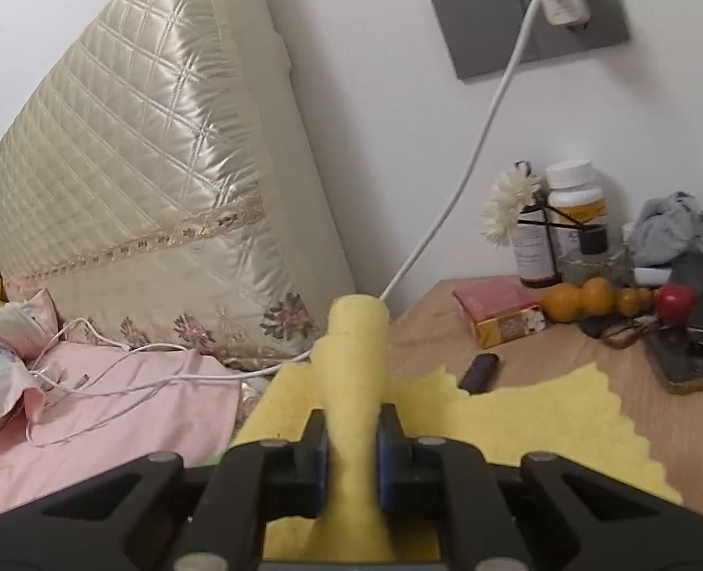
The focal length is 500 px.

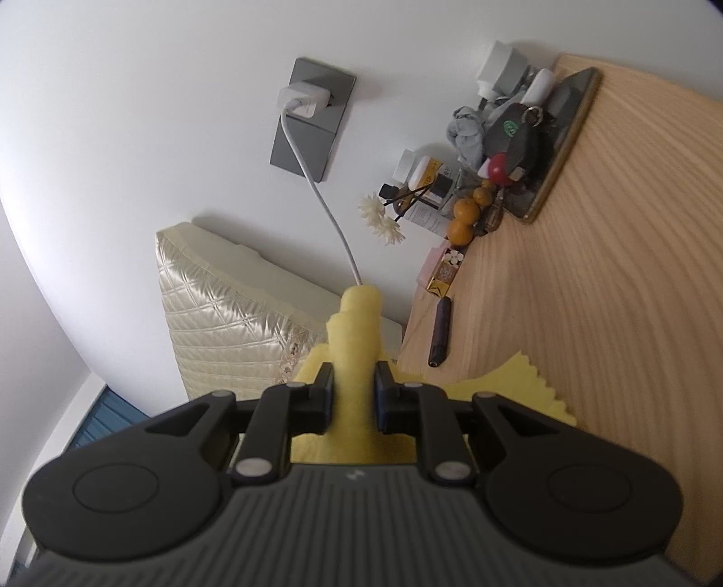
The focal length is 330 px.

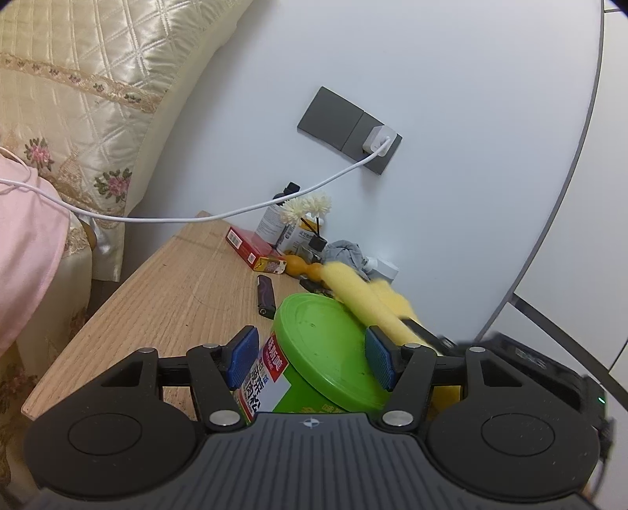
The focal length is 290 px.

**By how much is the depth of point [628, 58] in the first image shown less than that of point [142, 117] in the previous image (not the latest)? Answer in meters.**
0.126 m

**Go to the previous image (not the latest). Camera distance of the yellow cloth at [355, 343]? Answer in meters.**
about 0.137 m

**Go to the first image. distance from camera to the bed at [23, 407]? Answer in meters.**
about 0.536 m

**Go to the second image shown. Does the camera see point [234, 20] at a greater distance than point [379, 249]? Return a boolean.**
false

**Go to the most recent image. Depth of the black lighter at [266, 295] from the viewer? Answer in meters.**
about 0.316 m

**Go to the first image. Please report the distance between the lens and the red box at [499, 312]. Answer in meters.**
about 0.378 m

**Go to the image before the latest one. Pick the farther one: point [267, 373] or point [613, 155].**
point [267, 373]

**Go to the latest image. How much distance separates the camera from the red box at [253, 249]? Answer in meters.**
about 0.386 m

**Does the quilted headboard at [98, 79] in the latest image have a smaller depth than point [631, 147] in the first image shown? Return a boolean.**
true

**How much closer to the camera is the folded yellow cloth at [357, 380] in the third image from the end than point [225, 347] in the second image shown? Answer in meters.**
0.493 m

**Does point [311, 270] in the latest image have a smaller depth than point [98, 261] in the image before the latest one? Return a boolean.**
true

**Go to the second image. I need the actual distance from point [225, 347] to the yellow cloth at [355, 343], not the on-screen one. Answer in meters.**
about 0.561 m

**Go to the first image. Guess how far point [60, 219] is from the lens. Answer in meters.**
about 0.764 m

